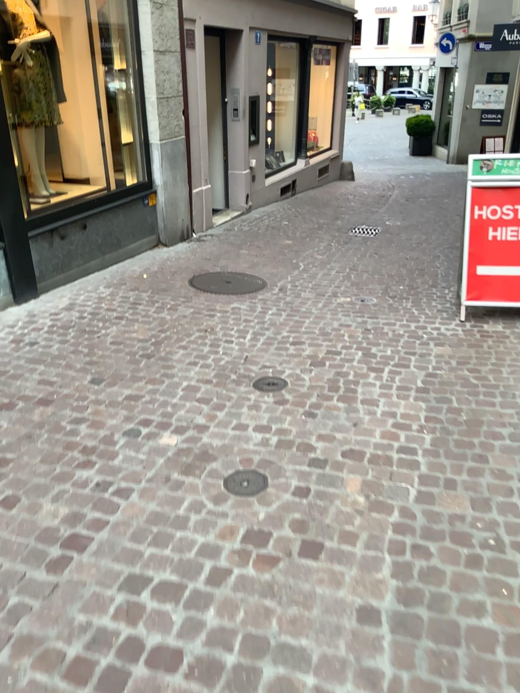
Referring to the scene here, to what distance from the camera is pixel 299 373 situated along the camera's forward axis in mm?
3479

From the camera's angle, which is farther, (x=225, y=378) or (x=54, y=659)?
(x=225, y=378)

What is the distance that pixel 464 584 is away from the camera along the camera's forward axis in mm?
1938

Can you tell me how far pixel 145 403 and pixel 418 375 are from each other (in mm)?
1557

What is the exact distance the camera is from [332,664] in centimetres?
168

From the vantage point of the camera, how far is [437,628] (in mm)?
1784

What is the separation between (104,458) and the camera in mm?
2640

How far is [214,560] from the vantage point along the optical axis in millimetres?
2059

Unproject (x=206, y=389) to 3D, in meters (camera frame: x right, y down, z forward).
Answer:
(-0.30, 0.24, 3.29)

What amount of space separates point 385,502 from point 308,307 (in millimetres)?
2463

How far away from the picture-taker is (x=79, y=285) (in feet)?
16.1

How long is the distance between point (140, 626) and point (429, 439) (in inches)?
61.7

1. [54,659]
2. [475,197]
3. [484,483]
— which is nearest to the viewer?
[54,659]

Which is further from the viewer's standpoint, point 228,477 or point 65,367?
point 65,367

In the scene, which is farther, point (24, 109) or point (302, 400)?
point (24, 109)

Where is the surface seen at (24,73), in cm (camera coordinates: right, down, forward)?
(-179, -208, 440)

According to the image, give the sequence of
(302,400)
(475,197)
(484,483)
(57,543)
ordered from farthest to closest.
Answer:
(475,197), (302,400), (484,483), (57,543)

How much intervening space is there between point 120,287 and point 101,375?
166cm

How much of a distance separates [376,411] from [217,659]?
1620mm

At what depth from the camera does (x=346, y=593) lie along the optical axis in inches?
75.2

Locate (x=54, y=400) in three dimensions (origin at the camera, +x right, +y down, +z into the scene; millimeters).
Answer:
(-1097, 288, 3120)

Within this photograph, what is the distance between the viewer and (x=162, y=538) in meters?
2.17

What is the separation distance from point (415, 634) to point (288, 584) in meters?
0.42
